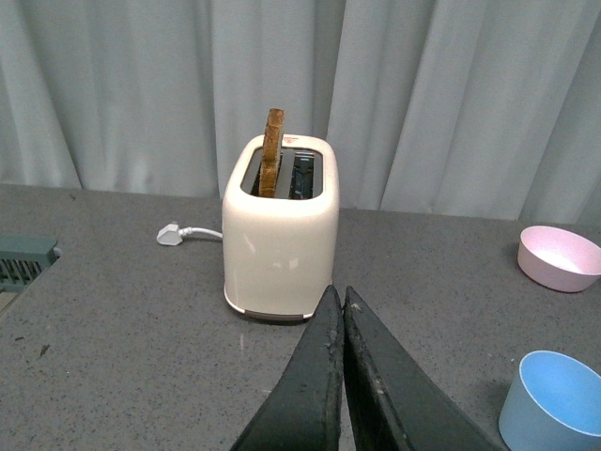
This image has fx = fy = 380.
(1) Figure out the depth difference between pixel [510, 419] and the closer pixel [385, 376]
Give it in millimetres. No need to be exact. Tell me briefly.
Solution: by 275 millimeters
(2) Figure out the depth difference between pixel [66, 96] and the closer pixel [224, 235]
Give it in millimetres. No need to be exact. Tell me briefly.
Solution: by 221 millimeters
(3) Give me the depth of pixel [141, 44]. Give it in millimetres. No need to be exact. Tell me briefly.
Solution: Maybe 557 millimeters.
